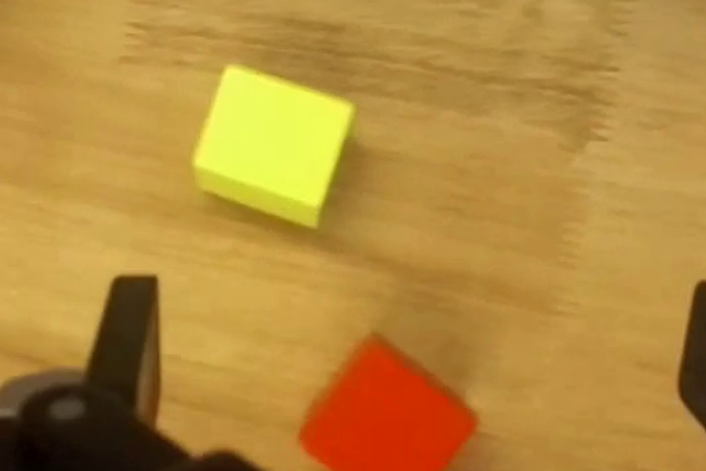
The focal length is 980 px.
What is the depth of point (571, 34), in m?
0.268
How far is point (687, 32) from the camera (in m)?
0.265
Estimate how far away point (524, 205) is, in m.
0.268
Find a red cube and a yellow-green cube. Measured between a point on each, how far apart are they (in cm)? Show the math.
Red cube: at (389, 426), depth ≈ 24.1 cm
Yellow-green cube: at (277, 128), depth ≈ 24.6 cm
Offset in the image plane ≈ 7.8 cm
Depth offset = 24.6 − 24.1 = 0.5 cm
Distance = √(offset in the image plane² + depth offset²) = √(7.8² + 0.5²) = 7.8 cm
